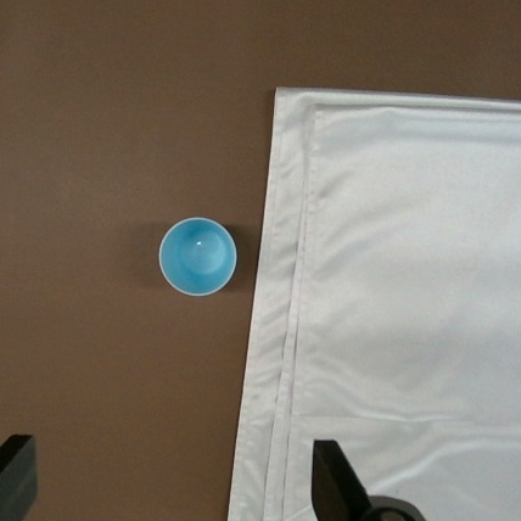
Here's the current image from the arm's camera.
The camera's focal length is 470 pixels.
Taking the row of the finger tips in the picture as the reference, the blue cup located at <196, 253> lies above it.
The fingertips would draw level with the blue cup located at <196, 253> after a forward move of 38.7 centimetres.
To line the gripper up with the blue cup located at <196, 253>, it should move 0.0 centimetres to the right and 6.2 centimetres up.
